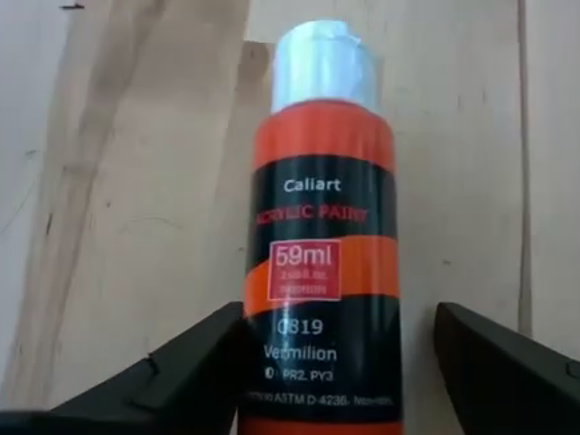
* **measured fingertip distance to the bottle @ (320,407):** 3.7 cm
